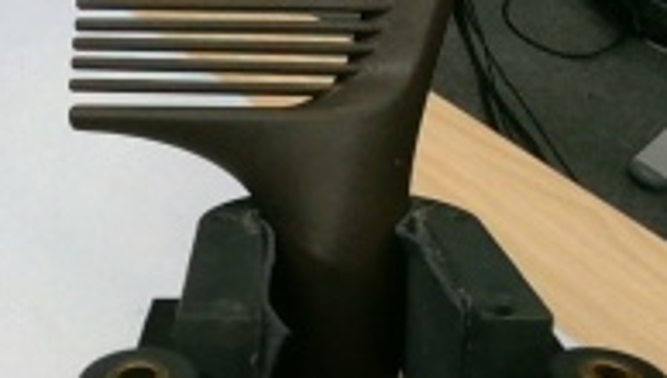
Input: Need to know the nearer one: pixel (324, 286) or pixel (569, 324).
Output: pixel (324, 286)
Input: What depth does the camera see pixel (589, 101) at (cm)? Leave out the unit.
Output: 144.5
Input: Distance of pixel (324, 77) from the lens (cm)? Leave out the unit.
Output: 8.2
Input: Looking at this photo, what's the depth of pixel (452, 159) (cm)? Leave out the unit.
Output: 37.1
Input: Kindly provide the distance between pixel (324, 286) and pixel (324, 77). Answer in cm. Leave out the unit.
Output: 2.3
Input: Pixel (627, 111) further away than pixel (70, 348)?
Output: Yes.
